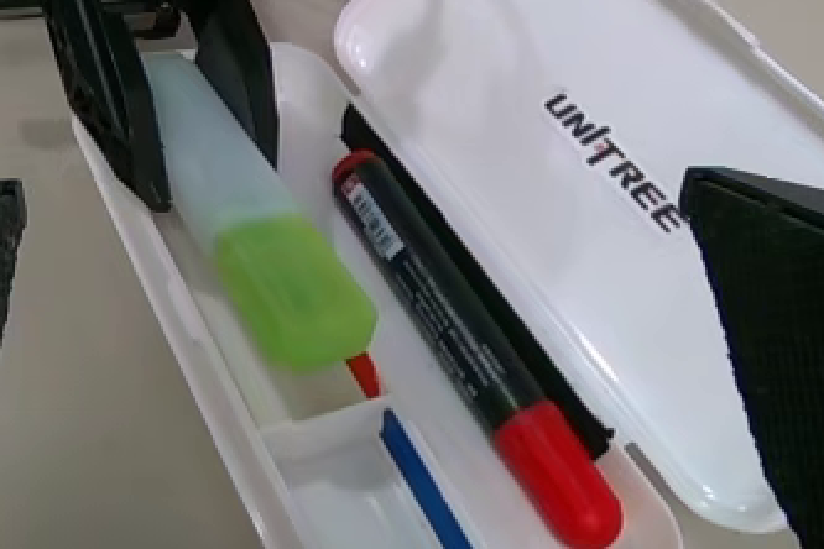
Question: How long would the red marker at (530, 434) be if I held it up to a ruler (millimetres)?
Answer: 126 millimetres

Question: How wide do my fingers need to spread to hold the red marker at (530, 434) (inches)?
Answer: 0.7 inches

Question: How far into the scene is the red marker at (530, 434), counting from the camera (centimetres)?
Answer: 23.5 centimetres

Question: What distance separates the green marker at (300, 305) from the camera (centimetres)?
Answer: 24.1 centimetres

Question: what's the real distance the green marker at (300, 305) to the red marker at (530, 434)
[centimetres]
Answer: 6.4 centimetres

